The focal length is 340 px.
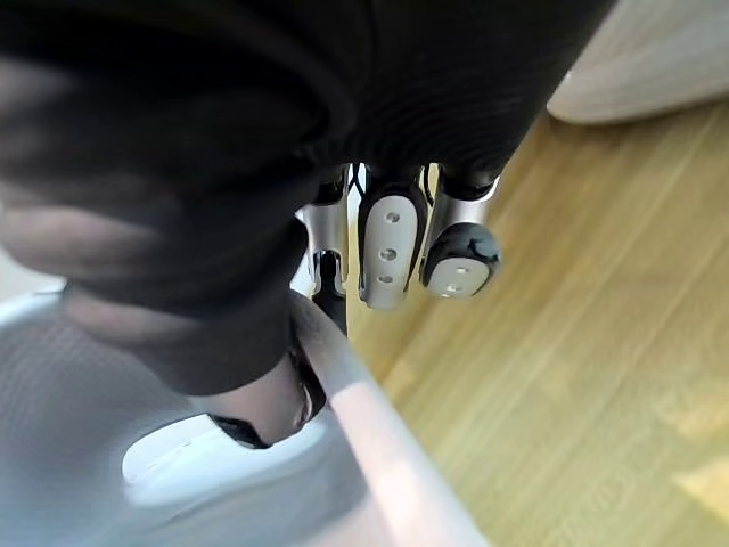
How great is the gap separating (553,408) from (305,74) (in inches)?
5.37

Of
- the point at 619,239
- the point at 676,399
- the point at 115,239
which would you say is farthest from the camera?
the point at 619,239

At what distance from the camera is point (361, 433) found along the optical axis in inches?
2.94

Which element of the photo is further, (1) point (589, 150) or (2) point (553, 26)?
(1) point (589, 150)

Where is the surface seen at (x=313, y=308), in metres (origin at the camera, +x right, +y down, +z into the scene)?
(-0.012, 0.007, 0.098)

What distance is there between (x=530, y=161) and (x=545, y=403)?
121 millimetres

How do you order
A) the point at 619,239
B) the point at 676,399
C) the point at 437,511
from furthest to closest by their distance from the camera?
the point at 619,239, the point at 676,399, the point at 437,511

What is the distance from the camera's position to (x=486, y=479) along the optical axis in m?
0.14

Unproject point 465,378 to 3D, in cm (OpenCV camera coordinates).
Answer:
(5.3, 4.5, 16.6)

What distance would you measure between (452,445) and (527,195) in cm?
12.8

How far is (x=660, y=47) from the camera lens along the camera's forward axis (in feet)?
0.36

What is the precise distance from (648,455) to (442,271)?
0.263 ft

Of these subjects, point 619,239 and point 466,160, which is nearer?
point 466,160

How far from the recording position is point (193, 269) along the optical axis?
0.163ft

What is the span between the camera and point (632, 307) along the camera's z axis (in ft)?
0.38

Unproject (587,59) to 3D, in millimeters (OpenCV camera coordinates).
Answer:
(86, -83, 127)

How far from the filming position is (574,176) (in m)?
0.15

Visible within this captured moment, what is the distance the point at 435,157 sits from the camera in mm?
73

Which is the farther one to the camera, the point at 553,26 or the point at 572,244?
the point at 572,244

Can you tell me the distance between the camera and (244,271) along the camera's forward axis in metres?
0.06

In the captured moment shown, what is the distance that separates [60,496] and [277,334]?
82 millimetres

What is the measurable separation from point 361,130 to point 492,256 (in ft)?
0.20

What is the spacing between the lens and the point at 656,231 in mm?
114
